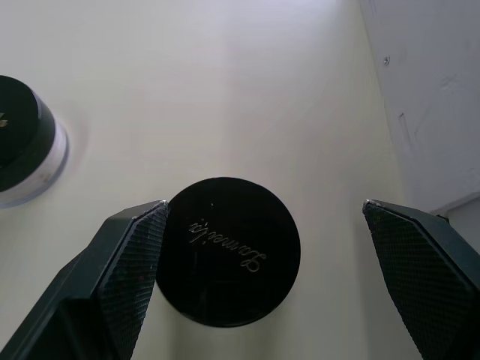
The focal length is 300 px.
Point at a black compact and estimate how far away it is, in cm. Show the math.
Location: (229, 262)
Endpoints: (218, 326), (243, 180)
Apparent size = √((243 − 218)² + (326 − 180)²) = 148 px
True size ≈ 5.0 cm
Distance = focal length × true size / apparent size = 300 × 5.0 / 148 = 10.1 cm
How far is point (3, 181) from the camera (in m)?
0.111
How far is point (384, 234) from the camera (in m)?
0.088
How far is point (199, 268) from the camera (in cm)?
9.6
